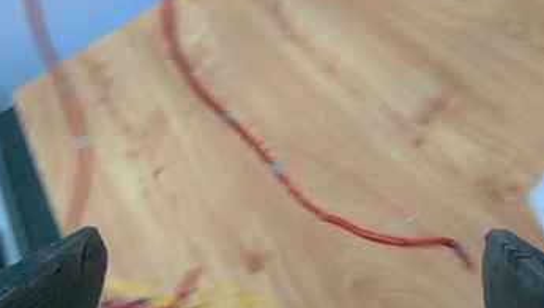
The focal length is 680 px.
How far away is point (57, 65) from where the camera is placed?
0.70 metres

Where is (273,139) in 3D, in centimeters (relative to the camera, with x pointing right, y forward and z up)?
(0.3, 52.9, 1.1)

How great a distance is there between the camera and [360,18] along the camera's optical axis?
585 mm

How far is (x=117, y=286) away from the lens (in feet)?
1.61

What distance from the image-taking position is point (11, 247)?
1.826 ft

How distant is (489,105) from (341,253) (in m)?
0.15

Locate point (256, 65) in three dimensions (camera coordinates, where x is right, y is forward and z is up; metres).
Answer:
(-0.012, 0.591, 0.076)

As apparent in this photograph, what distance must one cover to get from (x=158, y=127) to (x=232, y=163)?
0.304 ft

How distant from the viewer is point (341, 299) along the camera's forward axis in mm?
422

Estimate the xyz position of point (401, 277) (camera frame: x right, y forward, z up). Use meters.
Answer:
(0.081, 0.417, -0.076)

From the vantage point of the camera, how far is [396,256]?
42.7cm

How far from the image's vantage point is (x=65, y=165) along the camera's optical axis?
0.59 meters

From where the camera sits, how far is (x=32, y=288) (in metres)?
0.11

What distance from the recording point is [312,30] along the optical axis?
594mm
